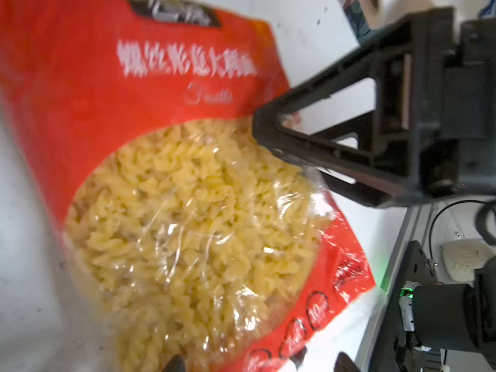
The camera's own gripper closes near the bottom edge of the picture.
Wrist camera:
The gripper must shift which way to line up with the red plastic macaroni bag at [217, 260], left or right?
left
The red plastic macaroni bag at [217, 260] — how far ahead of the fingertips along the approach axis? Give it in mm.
46 mm
